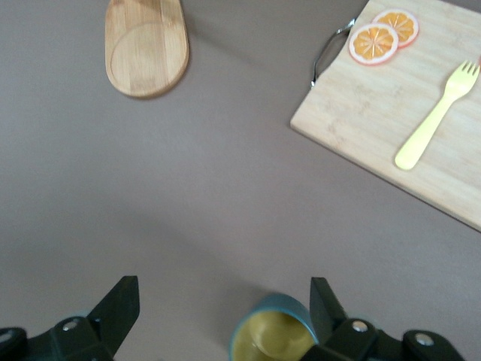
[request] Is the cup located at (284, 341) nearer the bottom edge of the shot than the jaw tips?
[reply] Yes.
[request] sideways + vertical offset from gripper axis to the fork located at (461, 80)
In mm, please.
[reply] Go 269 millimetres to the right and 168 millimetres up.
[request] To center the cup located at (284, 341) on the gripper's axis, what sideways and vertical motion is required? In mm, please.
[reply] The in-plane displacement from the gripper axis to the cup located at (284, 341) amounts to 50 millimetres to the right and 99 millimetres down.
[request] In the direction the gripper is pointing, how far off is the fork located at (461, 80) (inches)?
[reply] Roughly 7.6 inches.
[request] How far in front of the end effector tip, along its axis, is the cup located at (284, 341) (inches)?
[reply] 4.1 inches or so.
